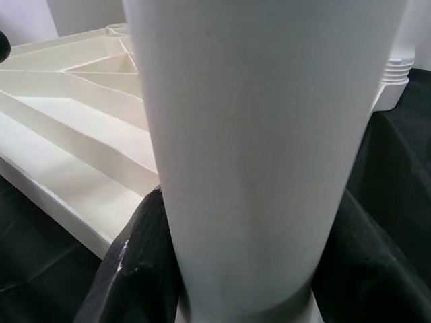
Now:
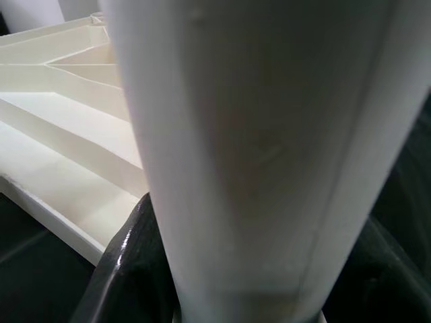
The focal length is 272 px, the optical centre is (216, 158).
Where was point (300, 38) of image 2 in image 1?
out of view
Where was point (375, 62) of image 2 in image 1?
out of view
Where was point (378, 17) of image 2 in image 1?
out of view
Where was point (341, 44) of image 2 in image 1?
out of view
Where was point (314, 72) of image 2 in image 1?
out of view
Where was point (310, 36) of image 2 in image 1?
out of view
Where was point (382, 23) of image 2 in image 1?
out of view
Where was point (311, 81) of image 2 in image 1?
out of view
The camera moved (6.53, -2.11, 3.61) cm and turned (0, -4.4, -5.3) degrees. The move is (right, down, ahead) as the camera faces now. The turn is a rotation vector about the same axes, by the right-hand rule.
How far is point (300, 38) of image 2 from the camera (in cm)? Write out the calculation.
Same point in image 1: out of view, so can't triangulate
Depth by eye ≈ 4.1 cm
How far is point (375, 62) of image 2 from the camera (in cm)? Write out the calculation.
Same point in image 1: out of view, so can't triangulate
Depth by eye ≈ 4.4 cm
